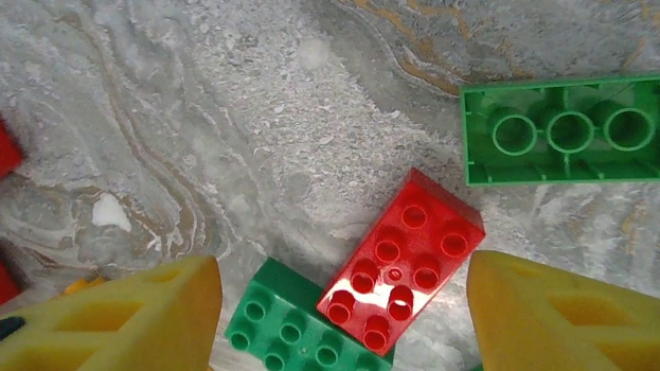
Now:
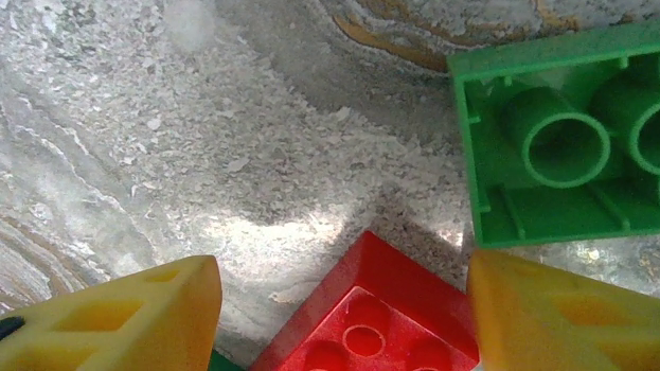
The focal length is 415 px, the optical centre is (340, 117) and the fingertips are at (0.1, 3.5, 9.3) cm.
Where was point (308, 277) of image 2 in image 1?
[359, 220]
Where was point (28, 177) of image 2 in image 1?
[187, 136]
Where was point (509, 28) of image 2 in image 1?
[494, 74]
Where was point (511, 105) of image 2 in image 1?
[491, 114]
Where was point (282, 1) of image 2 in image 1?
[369, 46]
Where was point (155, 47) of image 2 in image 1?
[289, 64]
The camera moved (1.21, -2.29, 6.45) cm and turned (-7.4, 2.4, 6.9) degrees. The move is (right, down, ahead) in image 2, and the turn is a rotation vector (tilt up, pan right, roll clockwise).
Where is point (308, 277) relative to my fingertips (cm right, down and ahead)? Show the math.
In image 1: (359, 220)
Lens distortion: small
Corrected for the turn = (359, 220) rotated by (7.4, -2.4, -6.9) degrees = (350, 163)
Shift in y = 163 − 277 = -114 px
Pixels from centre = 163 − 117 = 46 px
Depth = (focal length × move down − pixels from centre × move ahead) ÷ shift = (415 × (-2.29) − 46 × 6.45) ÷ (-114) = (-950.35 − 296.7) ÷ (-114) = -1247.05 ÷ (-114) = 10.9 cm
Right of the camera = (x − centre x) × depth ÷ focal length = (308 − 340) × 10.9 ÷ 415 = -0.8 cm
Down from the camera = (y − centre y) × depth ÷ focal length = (277 − 117) × 10.9 ÷ 415 = 4.2 cm
Offset = (right, down, depth) − fingertips = (-0.8, 4.2, 10.9) − (0.1, 3.5, 9.3) = (-0.9, 0.7, 1.6) cm
If I closed now, would that point be between the fingertips? maybe
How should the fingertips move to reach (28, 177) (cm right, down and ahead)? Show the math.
In image 1: (187, 136)
Lens distortion: small
Corrected for the turn = (187, 136) rotated by (7.4, -2.4, -6.9) degrees = (167, 102)
Shift in x = 167 − 28 = 139 px
Pixels from centre = 167 − 340 = -173 px
Depth = (focal length × move right − pixels from centre × move ahead) ÷ shift = (415 × 1.21 − (-173) × 6.45) ÷ 139 = (502.15 − (-1115.85)) ÷ 139 = 1618 ÷ 139 = 11.6 cm
Right of the camera = (x − centre x) × depth ÷ focal length = (28 − 340) × 11.6 ÷ 415 = -8.7 cm
Down from the camera = (y − centre y) × depth ÷ focal length = (177 − 117) × 11.6 ÷ 415 = 1.7 cm
Offset = (right, down, depth) − fingertips = (-8.7, 1.7, 11.6) − (0.1, 3.5, 9.3) = (-8.8, -1.8, 2.3) cm
If I closed now, would that point be between the fingertips? no
